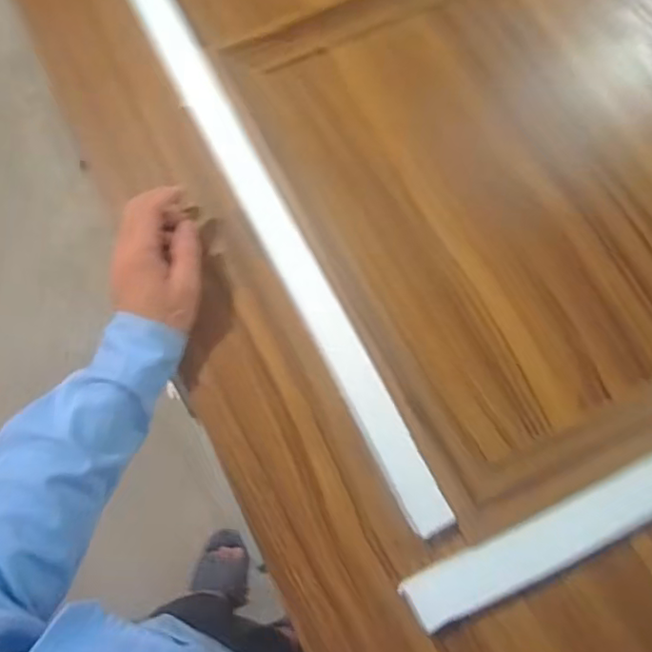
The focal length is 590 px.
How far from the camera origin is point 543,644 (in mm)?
488

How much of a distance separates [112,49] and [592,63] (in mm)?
485

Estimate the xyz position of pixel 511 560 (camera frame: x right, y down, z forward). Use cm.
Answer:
(14.1, 18.3, 49.6)

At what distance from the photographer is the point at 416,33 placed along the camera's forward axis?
0.62 metres

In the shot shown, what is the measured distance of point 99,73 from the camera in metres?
0.56

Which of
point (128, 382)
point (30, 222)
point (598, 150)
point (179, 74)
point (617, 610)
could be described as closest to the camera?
point (128, 382)

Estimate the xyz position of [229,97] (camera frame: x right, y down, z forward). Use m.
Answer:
(-0.096, -0.224, 0.568)

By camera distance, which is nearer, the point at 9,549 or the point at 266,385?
the point at 9,549

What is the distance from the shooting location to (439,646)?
1.561 feet

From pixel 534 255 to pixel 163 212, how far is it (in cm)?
34.5

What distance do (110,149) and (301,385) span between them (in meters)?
0.30

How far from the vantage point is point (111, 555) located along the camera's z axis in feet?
4.50

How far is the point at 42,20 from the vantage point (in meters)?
0.55

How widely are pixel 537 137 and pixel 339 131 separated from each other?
199 mm

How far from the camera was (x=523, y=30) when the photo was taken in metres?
0.65

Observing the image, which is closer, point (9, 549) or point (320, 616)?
point (9, 549)

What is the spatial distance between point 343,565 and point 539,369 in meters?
0.24

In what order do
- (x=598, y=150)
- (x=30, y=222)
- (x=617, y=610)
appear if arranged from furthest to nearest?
(x=30, y=222)
(x=598, y=150)
(x=617, y=610)

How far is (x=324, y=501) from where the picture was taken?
49.6 centimetres

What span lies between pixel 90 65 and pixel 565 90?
1.568 feet

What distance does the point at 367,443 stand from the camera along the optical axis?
509mm

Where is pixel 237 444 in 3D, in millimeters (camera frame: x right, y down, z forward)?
(-76, 99, 494)

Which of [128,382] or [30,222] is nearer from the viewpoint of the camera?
[128,382]
